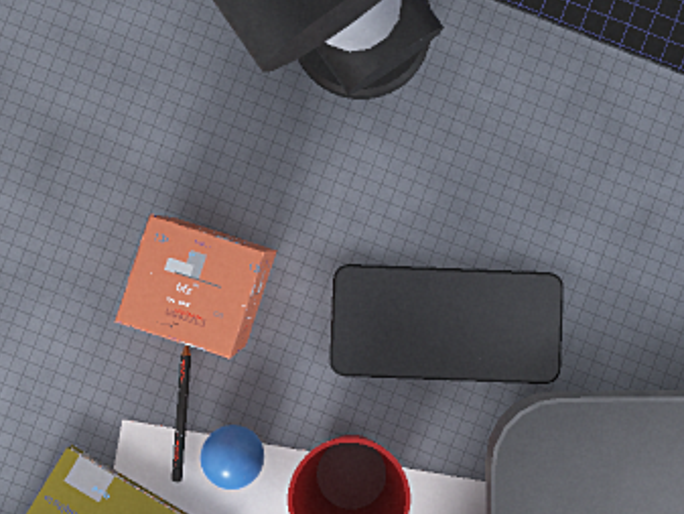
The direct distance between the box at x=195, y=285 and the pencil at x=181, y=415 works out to 143 mm.
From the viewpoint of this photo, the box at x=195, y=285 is 930 mm away.
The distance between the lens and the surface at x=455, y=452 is 1045 mm.
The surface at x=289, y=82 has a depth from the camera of 1045 mm.
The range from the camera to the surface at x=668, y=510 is 1039 mm.
